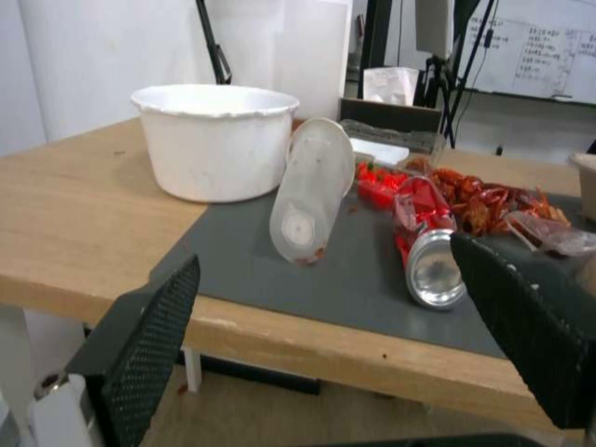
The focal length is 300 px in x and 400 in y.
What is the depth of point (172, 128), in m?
0.344
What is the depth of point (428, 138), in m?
0.517
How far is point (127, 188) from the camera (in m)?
0.407
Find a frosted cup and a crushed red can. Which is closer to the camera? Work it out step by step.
Frosted cup: at (317, 179), depth ≈ 29.9 cm
Crushed red can: at (423, 262), depth ≈ 24.8 cm
Comparison: 24.8 < 29.9
Closer to the camera: crushed red can
